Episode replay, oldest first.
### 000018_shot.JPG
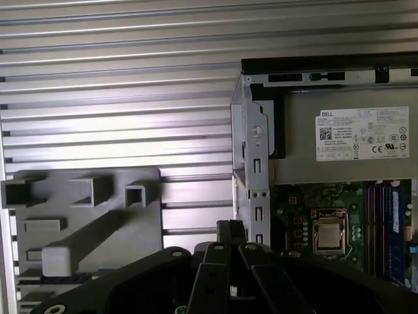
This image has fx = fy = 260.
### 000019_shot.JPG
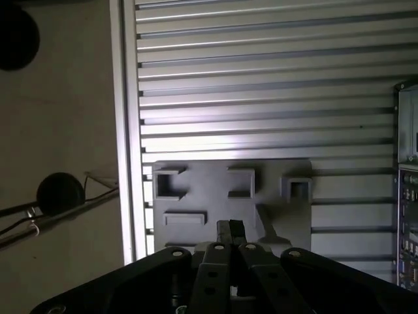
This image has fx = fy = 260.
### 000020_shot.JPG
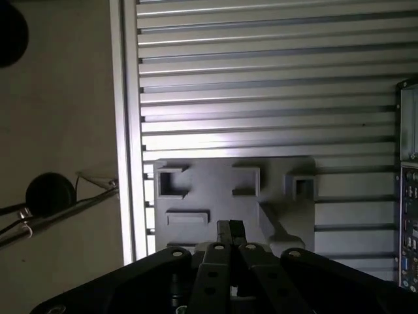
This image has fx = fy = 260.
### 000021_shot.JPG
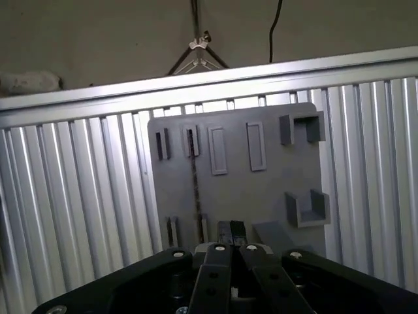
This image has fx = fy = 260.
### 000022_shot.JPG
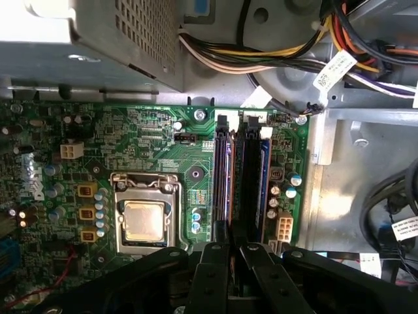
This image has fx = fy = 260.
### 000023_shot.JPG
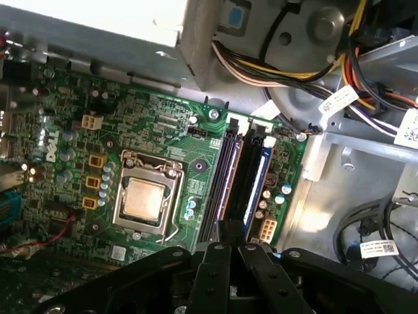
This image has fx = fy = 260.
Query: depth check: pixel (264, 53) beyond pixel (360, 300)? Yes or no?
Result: Yes.
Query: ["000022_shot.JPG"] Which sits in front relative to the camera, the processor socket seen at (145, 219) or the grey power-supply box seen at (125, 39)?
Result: The grey power-supply box.
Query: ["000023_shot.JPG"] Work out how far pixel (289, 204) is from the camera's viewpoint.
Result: ~9 inches.
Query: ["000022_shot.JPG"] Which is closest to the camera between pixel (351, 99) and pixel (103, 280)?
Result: Pixel (103, 280).
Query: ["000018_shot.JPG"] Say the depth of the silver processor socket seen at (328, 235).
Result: ~14 inches.
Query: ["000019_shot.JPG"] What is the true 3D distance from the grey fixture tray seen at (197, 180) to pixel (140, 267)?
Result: ~10 inches.
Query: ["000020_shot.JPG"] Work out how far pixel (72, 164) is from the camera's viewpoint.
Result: ~47 inches.
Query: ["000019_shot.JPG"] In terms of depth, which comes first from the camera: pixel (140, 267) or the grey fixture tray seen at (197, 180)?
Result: Pixel (140, 267).
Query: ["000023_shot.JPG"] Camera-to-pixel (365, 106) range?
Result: ~7 inches.
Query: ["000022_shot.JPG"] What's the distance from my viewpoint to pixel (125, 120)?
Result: ~7 inches.
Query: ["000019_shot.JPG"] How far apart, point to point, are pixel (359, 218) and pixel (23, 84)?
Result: ~57 inches.
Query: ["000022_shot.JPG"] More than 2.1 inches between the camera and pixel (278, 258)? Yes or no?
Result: Yes.
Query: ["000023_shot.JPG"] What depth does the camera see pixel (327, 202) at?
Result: ~9 inches.
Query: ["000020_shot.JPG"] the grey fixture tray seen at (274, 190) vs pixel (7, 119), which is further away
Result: Pixel (7, 119).
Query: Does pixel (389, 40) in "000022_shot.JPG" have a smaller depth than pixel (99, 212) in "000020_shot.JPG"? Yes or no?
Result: Yes.
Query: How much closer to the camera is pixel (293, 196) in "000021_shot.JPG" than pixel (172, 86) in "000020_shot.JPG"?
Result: 2 inches.
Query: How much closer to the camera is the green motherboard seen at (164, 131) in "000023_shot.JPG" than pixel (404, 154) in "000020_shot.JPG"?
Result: 5 inches.
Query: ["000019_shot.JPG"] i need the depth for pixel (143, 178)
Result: ~15 inches.
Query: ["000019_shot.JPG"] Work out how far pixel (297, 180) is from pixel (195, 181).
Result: ~5 inches.
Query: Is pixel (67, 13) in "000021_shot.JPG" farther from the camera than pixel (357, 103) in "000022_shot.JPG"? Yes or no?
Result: Yes.
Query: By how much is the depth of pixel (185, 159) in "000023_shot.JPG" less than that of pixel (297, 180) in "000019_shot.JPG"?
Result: 4 inches.
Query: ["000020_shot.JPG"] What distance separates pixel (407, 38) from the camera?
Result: ~13 inches.
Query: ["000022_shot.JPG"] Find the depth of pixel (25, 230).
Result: ~8 inches.
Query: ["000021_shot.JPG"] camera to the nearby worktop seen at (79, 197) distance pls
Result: ~13 inches.
